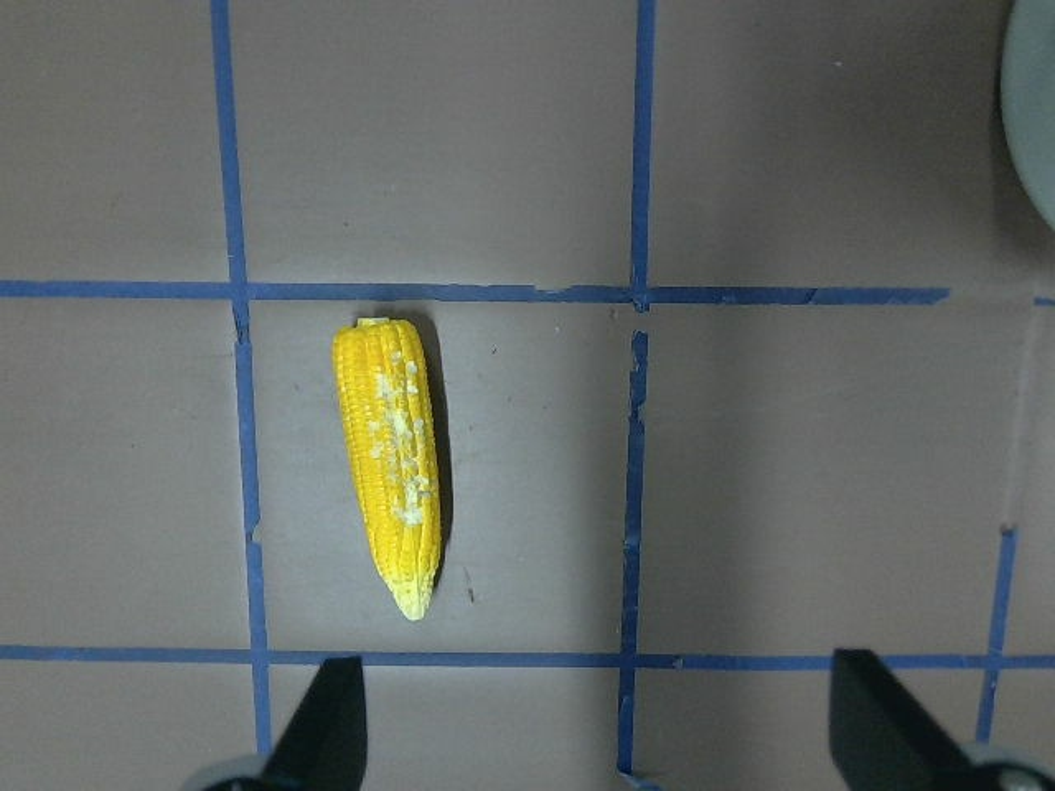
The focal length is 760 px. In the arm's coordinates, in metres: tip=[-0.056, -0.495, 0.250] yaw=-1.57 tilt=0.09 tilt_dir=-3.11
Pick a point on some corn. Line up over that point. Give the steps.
Corn: at (379, 358)
Going straight down, the gripper lands at: (554, 411)
Error right in the image ≈ -0.086 m
Error up in the image ≈ 0.034 m
Image right, in the arm's axes = (cos(yaw), sin(yaw)) = (cos(-1.57), sin(-1.57)) = (0.001, -1.000)
Image up, in the arm's axes = (-sin(yaw), cos(yaw)) = (1.000, 0.001)
Move = error right × image right + error up × image up = -0.086 × (0.001, -1.000) + 0.034 × (1.000, 0.001) = (0.034, 0.086) m
Target = tip + move = (-0.056, -0.495) + (0.034, 0.086) = (-0.022, -0.409) m
Distance to move = √(0.034² + 0.086²) = 0.092 m
Already lined up (within 0.02 m)? 0.092 ≥ 0.02, so no
